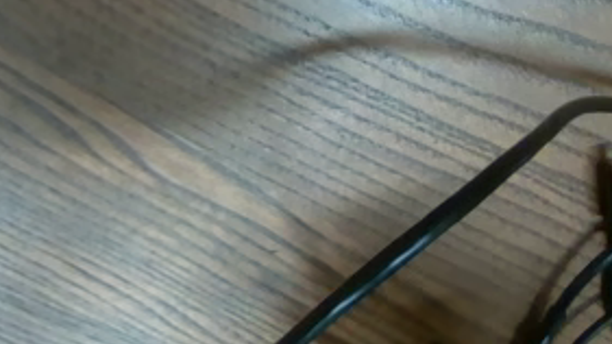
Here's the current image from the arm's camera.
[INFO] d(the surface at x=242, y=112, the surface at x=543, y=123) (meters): 0.10
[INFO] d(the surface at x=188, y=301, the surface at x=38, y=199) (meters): 0.06
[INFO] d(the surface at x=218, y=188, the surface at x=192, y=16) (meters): 0.06
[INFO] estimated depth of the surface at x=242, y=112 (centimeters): 23
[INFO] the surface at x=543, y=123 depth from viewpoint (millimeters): 238
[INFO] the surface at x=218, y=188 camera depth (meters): 0.23
